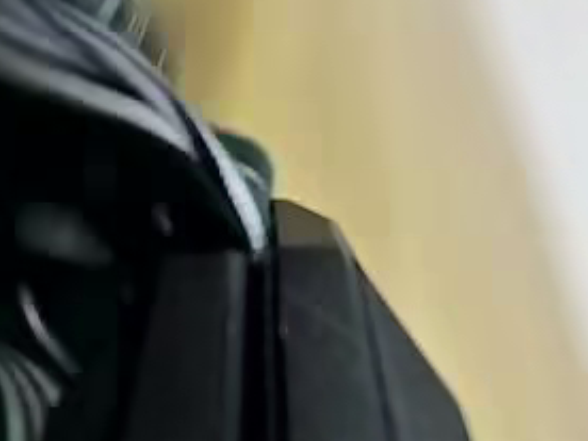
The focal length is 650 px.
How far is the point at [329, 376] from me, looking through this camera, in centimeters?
7
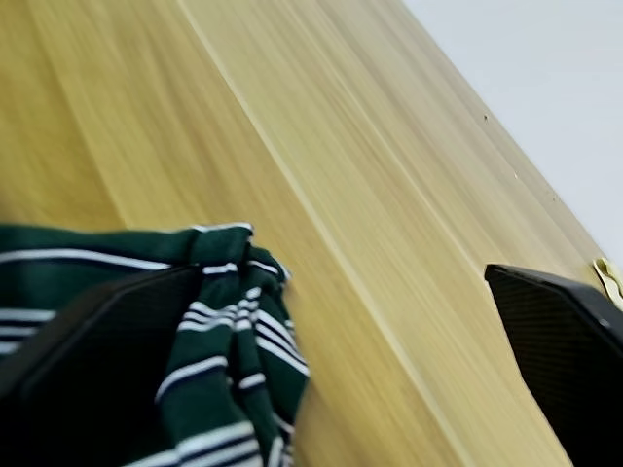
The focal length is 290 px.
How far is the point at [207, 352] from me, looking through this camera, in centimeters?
9
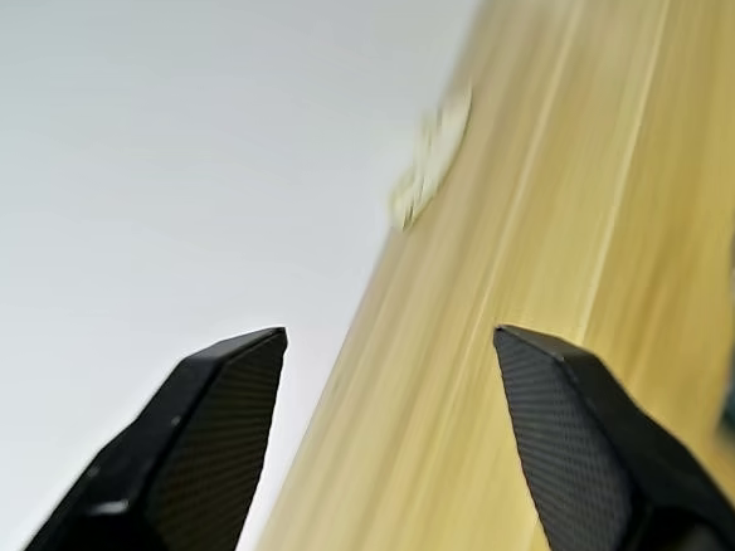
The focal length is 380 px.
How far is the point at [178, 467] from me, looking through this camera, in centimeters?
5
